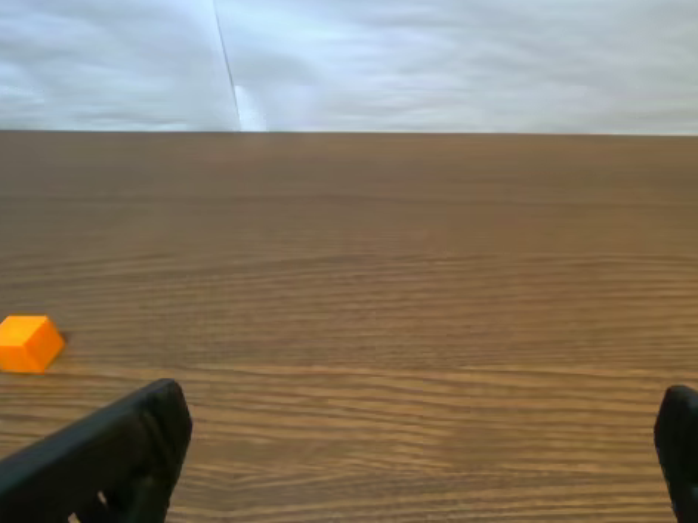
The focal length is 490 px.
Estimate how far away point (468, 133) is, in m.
0.615
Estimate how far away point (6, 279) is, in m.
0.384
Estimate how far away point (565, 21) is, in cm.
53.4
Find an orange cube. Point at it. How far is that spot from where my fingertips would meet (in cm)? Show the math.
Where the fingertips would meet: pixel (422, 410), depth ~ 9.9 cm
Orange cube: pixel (24, 344), depth ~ 29.6 cm
Forward = object depth - fingertip depth = 29.6 - 9.9 = 19.7 cm
Right of the fingertips ~ -24.5 cm
Down from the fingertips ~ 2.1 cm
Straight-line distance = sqrt(forward**2 + right**2 + down**2) = sqrt(19.7**2 + (-24.5)**2 + 2.1**2) = 31.5 cm
